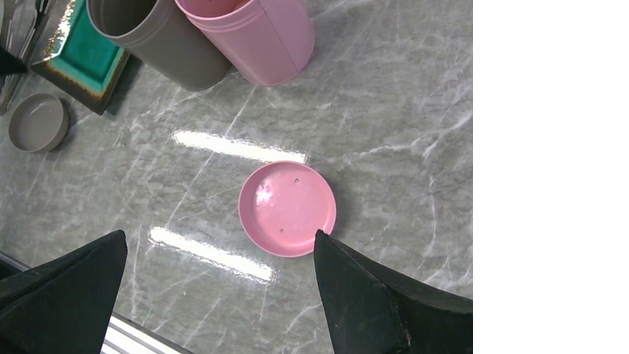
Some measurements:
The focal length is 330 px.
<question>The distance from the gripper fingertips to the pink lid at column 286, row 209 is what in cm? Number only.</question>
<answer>25.5</answer>
